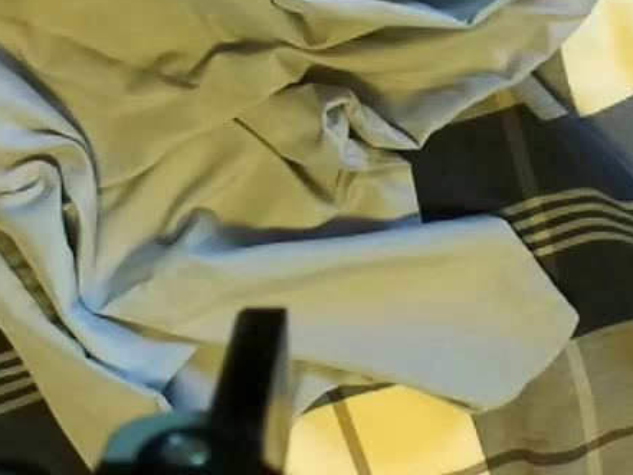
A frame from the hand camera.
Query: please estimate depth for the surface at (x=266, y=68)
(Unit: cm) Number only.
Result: 57.6
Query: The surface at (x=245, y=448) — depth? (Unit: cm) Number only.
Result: 11.9
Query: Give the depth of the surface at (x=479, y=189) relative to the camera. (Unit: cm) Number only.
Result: 62.8
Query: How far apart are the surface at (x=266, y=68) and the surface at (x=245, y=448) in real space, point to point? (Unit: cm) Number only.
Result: 47.2
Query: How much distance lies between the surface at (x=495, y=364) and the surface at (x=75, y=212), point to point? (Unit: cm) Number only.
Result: 26.6
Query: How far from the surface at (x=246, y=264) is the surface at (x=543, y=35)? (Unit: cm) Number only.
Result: 21.1
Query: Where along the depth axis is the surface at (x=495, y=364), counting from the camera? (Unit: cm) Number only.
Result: 64.5
